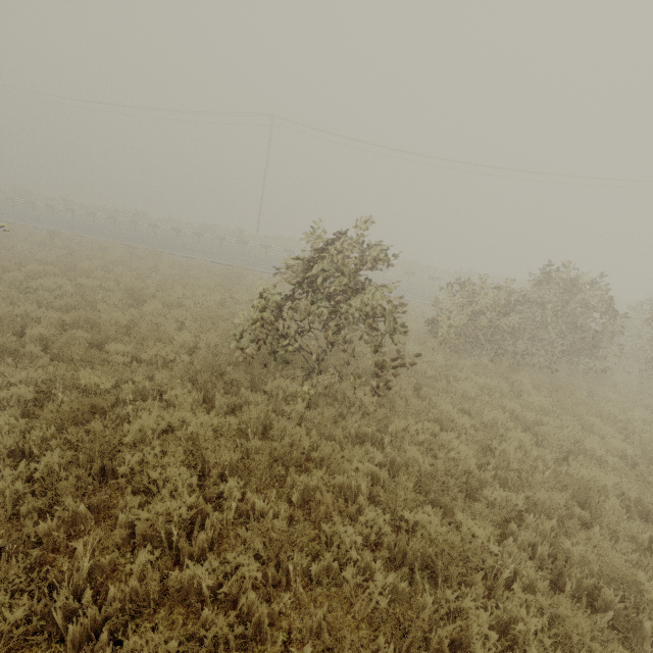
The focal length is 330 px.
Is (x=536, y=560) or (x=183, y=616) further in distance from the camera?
(x=536, y=560)

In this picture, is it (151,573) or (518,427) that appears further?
(518,427)

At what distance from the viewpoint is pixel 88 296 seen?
9.66 m

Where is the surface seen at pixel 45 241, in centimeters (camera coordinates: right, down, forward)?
(-1410, -427, 1638)

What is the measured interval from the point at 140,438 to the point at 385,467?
3709mm

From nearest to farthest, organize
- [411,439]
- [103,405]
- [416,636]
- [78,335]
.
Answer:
1. [416,636]
2. [103,405]
3. [411,439]
4. [78,335]

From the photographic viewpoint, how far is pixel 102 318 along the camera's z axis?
8320 millimetres

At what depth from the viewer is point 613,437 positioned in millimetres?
7801

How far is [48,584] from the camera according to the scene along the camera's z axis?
317 centimetres

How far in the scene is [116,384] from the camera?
607cm

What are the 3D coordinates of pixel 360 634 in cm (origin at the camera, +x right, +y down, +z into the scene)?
(34, 303, 322)

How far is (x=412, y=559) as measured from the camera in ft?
12.8

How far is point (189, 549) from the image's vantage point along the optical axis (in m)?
3.44

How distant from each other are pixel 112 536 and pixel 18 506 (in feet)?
3.53

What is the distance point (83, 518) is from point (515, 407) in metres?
8.04

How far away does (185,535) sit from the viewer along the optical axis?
11.7 feet

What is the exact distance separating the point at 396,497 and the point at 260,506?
1.87 m

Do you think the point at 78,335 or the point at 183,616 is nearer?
the point at 183,616

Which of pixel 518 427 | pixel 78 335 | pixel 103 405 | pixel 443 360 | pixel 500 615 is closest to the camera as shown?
pixel 500 615

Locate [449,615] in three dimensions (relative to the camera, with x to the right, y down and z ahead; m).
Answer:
(1.32, 3.12, 3.52)

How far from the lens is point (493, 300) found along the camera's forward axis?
33.4 ft
